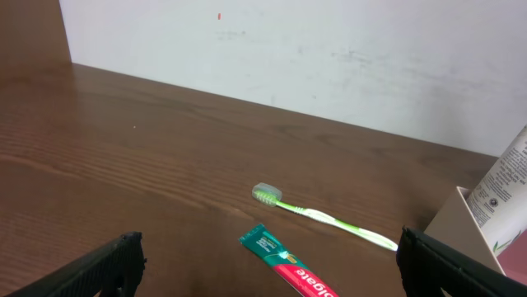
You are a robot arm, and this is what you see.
Quick check: fingertips to the toothpaste seen at [258, 240], along the approach axis, how far (centimeters)? A rough figure will do. Use a full sentence.

The gripper's remaining advance to be level with the toothpaste seen at [258, 240] is 15 centimeters.

Moving forward 5 centimeters along where it's aimed, does the hand stay short of the white tube seen at [496, 201]?

yes

For alignment with the white tube seen at [496, 201], is a rightward move of the end effector required?

yes

What is the projected distance from the fingertips to the green toothbrush seen at [266, 193] along the approach direction (centimeters)? A rough figure will do. Use a full sentence.

Ignoring sideways offset, the green toothbrush seen at [266, 193] is ahead of the fingertips along the gripper's axis by 22 centimeters.

